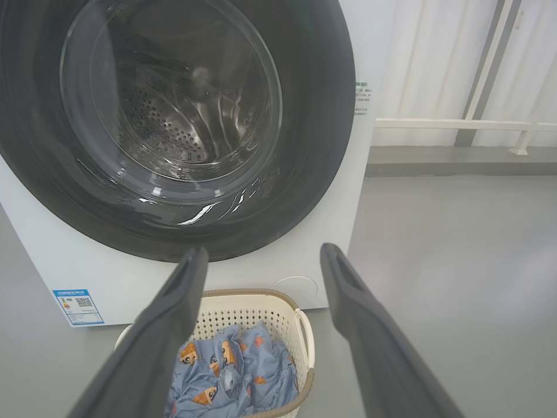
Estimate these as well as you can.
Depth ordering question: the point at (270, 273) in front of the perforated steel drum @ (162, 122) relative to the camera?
no
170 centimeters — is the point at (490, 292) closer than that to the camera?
yes
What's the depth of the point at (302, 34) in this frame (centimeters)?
32.9 centimeters
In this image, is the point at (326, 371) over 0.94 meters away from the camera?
no
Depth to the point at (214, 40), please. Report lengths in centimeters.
36.8 centimeters
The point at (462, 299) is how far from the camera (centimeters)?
71.0 centimeters
